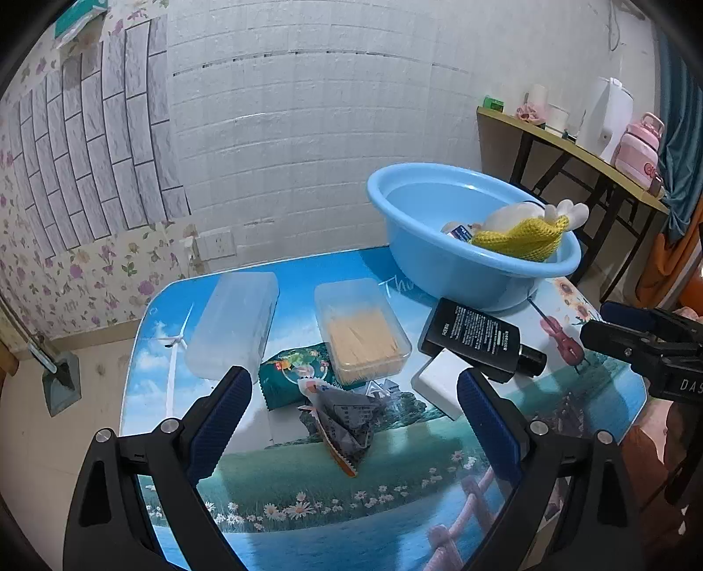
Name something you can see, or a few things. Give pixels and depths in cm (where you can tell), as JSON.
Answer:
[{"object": "crumpled wrapper", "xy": [347, 422], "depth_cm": 15.7}, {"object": "green packet", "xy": [290, 378], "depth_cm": 19.3}, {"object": "big blue bowl", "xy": [422, 264], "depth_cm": 24.5}, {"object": "table", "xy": [308, 492], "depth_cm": 14.1}, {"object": "clear box", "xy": [233, 325]}, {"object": "white plug", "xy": [440, 382], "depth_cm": 18.1}]

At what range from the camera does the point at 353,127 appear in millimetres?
620

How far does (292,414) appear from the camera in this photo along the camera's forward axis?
0.603 ft

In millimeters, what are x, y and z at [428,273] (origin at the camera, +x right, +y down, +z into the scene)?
(71, -19, 247)

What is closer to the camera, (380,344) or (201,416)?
(201,416)

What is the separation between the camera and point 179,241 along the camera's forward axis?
2.205 ft

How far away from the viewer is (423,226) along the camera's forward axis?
0.20 metres

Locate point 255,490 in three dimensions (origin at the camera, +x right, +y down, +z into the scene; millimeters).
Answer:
(-66, 133, 138)

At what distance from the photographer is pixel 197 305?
26.2 cm

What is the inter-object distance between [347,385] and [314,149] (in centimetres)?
63.3

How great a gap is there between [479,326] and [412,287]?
0.09 m

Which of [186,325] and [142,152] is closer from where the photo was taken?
[186,325]

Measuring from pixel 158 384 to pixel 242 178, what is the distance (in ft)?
1.94

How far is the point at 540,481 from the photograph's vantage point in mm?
41

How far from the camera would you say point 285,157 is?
2.050 ft

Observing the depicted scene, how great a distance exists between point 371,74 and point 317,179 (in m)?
0.34

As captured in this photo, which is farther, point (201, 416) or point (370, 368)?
point (370, 368)

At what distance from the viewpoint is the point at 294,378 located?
192 millimetres
